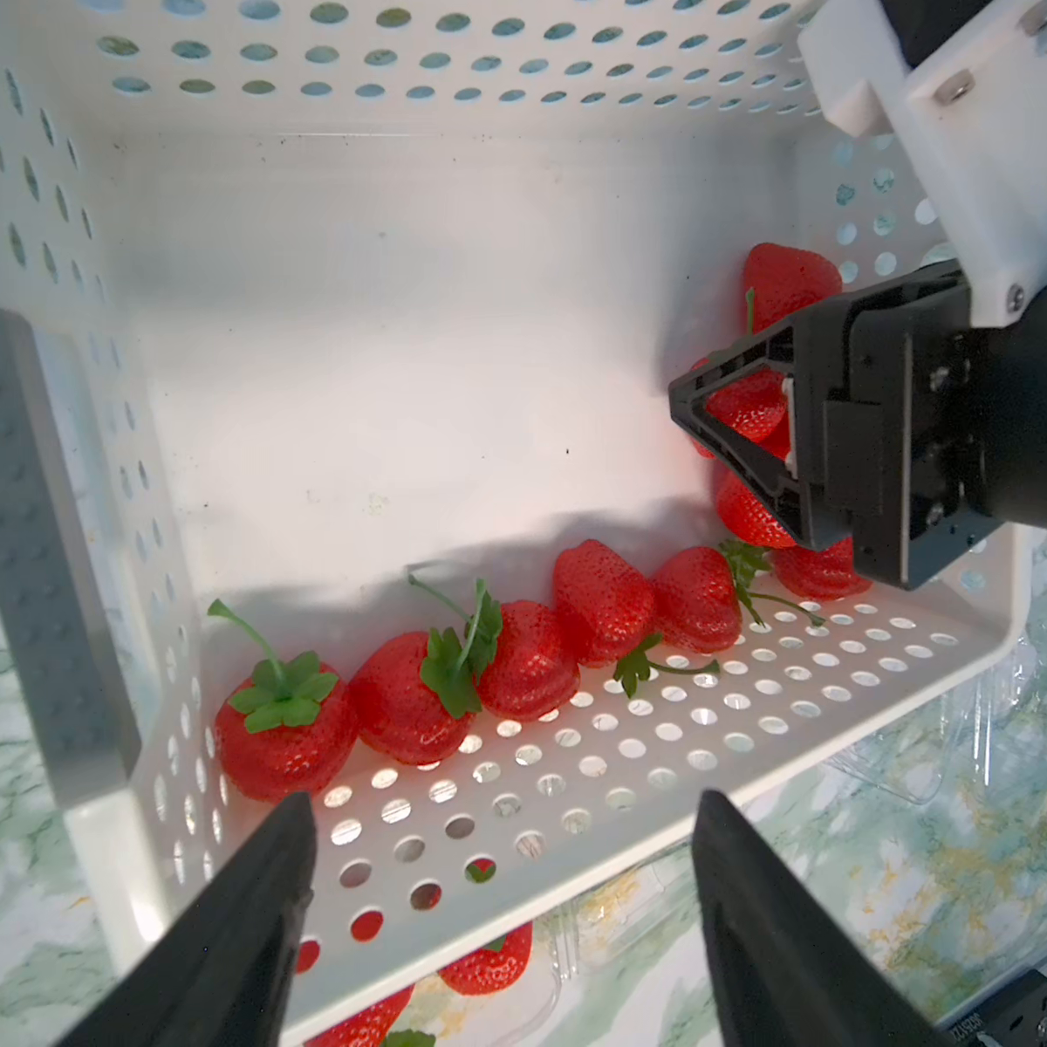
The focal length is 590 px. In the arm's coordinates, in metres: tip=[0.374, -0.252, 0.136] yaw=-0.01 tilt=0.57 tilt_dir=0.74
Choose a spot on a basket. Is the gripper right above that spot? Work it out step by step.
Basket: pixel (625, 755)
Spot straight below the gripper: (345, 621)
Offset right in the image ≈ 0.077 m
Offset up in the image ≈ -0.036 m
Image right, in the arm's axes = (cos(yaw), sin(yaw)) = (cos(-0.01), sin(-0.01)) = (1.000, -0.010)
Image up, in the arm's axes = (-sin(yaw), cos(yaw)) = (0.010, 1.000)
Move = offset right × image right + offset up × image up = 0.077 × (1.000, -0.010) + (-0.036) × (0.010, 1.000) = (0.077, -0.037) m
Target = tip + move = (0.374, -0.252) + (0.077, -0.037) = (0.451, -0.289) m
Length of the move = √(0.077² + (-0.037)²) = 0.085 m
Lined up (within 0.02 m)? 0.085 ≥ 0.02, so no
